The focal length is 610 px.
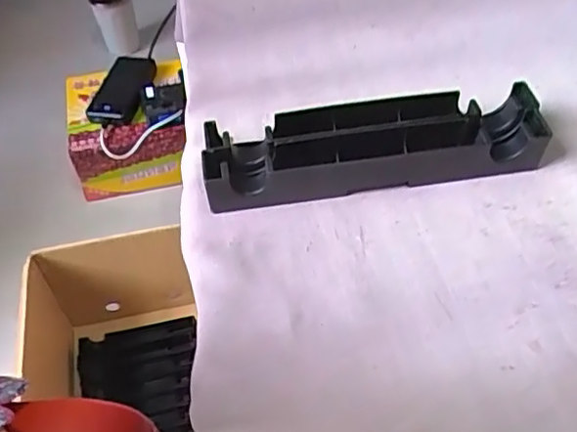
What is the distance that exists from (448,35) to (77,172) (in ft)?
2.52

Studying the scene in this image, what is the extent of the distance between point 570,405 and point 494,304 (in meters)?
0.06

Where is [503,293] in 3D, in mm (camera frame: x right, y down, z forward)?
(110, 40, 311)

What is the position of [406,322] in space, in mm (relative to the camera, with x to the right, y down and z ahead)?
(58, 53, 300)

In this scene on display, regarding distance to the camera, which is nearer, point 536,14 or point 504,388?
point 504,388

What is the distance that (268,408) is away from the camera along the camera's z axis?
0.890ft

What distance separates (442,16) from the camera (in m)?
0.48

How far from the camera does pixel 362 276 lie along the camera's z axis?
319 mm

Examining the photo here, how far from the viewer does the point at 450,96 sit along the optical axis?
1.224ft

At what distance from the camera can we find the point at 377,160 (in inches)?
13.44

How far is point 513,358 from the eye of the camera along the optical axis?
28.7cm

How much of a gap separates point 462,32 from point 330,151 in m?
0.19

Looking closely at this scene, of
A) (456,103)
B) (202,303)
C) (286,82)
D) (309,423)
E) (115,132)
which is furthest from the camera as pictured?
(115,132)

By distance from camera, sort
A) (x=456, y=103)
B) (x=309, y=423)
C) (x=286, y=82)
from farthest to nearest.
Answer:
(x=286, y=82)
(x=456, y=103)
(x=309, y=423)

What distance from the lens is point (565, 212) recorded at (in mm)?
344

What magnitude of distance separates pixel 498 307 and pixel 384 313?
0.189 ft

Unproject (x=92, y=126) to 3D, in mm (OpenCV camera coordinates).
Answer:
(-335, -153, 1037)

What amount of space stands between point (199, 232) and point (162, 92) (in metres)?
0.73

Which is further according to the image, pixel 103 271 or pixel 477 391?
pixel 103 271

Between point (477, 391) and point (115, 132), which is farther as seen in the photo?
point (115, 132)

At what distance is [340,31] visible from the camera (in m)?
0.46

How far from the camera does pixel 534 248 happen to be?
327 millimetres

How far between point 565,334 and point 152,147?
83.7 cm
